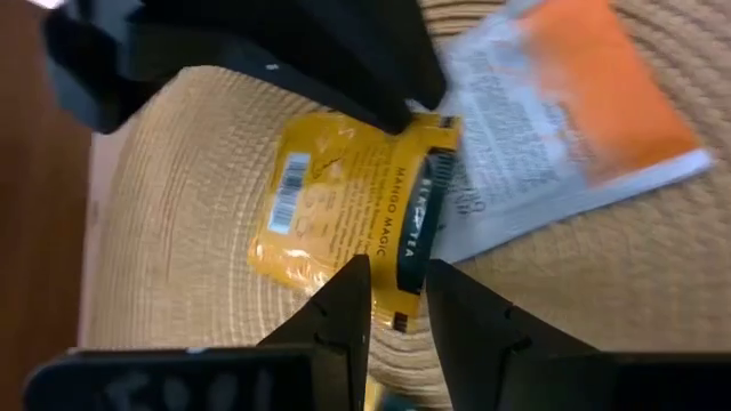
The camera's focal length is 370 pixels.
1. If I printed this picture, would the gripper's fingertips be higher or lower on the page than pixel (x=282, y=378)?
The gripper's fingertips are higher in the picture.
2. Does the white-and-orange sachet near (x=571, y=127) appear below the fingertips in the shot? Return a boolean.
False.
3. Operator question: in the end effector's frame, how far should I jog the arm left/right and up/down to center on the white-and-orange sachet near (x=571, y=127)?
You'd move 4.6 cm right and 4.2 cm up.
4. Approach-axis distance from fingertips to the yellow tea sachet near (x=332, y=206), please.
2.4 cm forward.
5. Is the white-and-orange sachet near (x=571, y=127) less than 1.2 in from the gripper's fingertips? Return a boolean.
False
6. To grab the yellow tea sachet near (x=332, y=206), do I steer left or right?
Looks like left.
